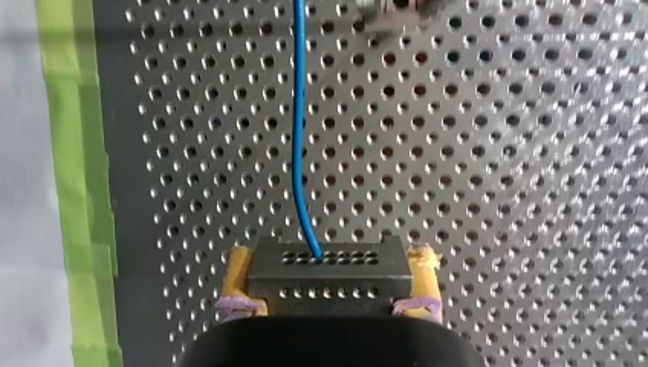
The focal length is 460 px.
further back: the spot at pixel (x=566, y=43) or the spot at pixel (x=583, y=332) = the spot at pixel (x=583, y=332)
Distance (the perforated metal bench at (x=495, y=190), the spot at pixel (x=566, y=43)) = 9.8 cm
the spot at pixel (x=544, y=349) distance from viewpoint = 33.4 cm
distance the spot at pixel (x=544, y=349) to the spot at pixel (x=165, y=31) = 34.2 cm
